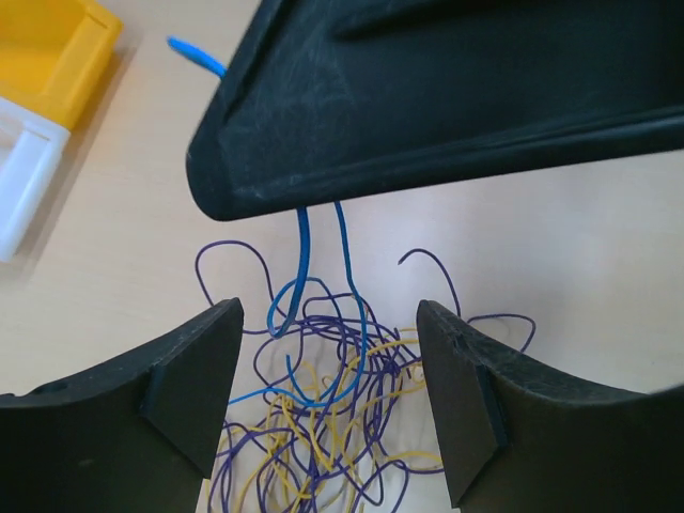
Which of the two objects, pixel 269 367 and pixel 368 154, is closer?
pixel 368 154

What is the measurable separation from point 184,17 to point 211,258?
26.4 cm

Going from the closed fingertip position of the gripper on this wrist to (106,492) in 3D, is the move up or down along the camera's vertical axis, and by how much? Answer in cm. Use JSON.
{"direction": "down", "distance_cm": 2.2}

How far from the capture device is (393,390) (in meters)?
0.267

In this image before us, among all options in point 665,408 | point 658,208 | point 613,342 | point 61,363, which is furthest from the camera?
point 61,363

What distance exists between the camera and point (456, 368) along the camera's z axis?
0.323 ft

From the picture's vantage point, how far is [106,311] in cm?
31.9

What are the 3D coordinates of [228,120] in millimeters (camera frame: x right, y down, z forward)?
(-18, -22, 65)

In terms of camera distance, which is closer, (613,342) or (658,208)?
(613,342)

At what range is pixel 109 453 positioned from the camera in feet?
0.220

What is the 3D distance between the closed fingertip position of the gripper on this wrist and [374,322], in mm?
138

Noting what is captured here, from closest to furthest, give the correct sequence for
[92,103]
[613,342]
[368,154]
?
1. [368,154]
2. [613,342]
3. [92,103]

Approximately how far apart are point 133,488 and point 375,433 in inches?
8.06

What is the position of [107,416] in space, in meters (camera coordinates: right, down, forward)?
(-0.038, 0.025, 0.066)

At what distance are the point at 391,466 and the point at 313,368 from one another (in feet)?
0.254

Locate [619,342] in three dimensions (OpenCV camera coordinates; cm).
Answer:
(17.0, 5.0, 25.6)

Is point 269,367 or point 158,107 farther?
point 158,107

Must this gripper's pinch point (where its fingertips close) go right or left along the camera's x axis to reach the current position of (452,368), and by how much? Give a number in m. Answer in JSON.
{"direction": "right", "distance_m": 0.032}

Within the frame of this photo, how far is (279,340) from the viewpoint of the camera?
29.0 cm

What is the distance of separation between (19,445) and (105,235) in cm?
33.4

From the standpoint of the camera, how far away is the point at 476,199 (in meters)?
0.301

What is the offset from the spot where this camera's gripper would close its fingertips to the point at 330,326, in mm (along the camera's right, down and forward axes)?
(-4, 28, 137)

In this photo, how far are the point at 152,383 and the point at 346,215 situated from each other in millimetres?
242

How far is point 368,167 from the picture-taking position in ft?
0.205

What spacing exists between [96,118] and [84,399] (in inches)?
15.94

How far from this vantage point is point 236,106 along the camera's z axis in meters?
0.064

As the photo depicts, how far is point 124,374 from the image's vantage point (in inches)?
3.27
